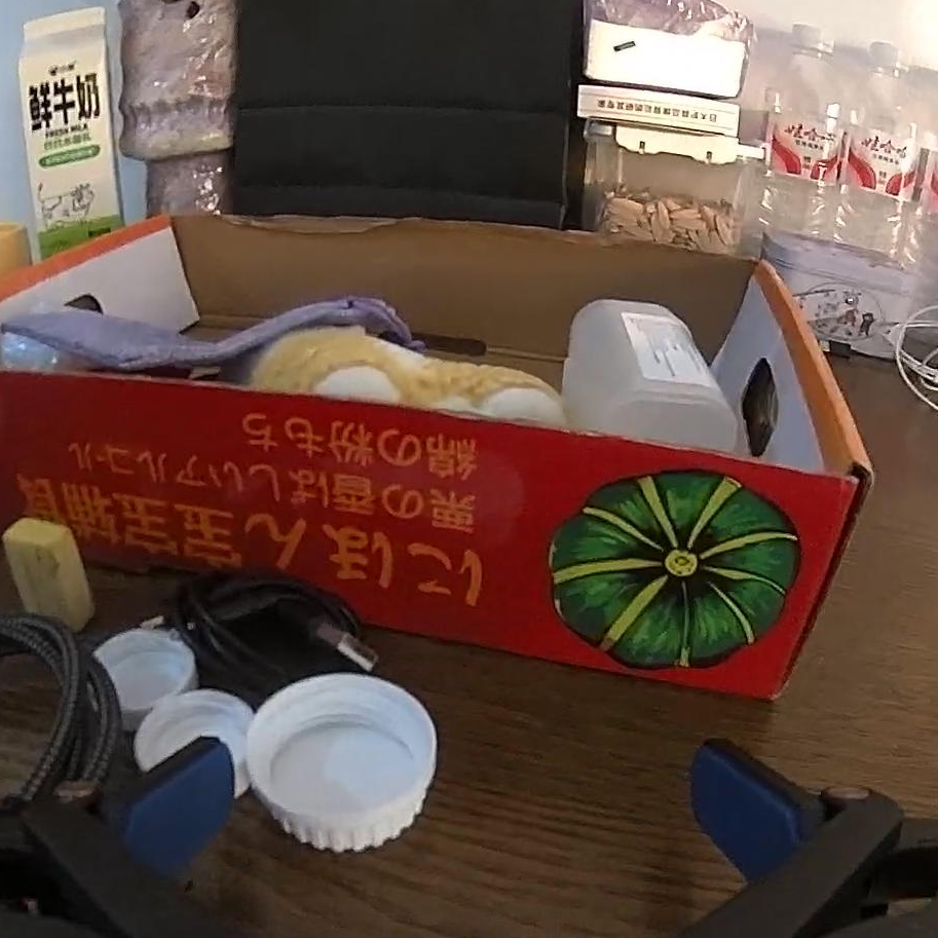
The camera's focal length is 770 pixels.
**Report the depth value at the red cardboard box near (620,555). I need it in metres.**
About 0.178 m.

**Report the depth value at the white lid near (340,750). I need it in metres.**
About 0.160 m.

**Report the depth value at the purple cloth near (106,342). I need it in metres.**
About 0.230 m.

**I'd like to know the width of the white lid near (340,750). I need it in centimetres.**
About 4.1 cm.

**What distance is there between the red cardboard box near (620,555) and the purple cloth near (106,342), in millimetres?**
About 181 mm.

